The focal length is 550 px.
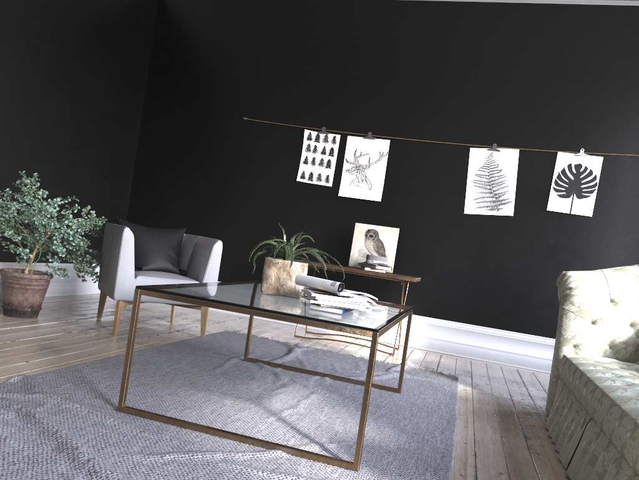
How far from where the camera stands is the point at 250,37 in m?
6.17

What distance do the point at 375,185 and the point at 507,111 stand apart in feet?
4.81

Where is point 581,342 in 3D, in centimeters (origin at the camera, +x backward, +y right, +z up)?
(-345, 164, -57)

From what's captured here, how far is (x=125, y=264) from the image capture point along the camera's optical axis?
13.3 feet

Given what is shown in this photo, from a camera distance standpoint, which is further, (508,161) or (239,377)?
(508,161)

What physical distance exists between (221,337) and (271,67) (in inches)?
124

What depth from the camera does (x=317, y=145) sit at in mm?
5924

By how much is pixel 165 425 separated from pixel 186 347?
1653 millimetres

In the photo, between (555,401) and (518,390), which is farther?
(518,390)

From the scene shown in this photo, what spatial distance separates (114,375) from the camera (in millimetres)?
2984

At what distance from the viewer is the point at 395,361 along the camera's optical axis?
15.3 feet

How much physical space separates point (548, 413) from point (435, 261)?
227 centimetres

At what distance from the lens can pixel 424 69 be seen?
566cm

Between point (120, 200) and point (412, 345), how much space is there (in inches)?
143

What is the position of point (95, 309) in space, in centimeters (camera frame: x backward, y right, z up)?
(-508, -206, -53)

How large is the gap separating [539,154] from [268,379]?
3.57 m

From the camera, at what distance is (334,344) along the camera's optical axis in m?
5.06

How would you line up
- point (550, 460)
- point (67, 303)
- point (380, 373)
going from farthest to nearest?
point (67, 303), point (380, 373), point (550, 460)

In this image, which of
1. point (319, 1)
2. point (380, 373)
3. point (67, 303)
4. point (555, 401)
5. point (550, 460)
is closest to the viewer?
point (550, 460)

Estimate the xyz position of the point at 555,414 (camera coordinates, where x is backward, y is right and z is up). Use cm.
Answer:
(-317, 135, -93)

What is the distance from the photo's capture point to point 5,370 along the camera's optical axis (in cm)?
281

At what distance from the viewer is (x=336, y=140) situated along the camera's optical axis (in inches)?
231

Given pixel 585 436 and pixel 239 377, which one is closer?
pixel 585 436
